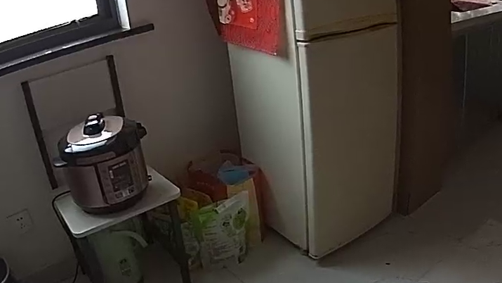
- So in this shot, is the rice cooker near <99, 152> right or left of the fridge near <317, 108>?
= left
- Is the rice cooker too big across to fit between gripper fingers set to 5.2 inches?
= Yes.
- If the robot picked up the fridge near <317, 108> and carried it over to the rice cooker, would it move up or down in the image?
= down
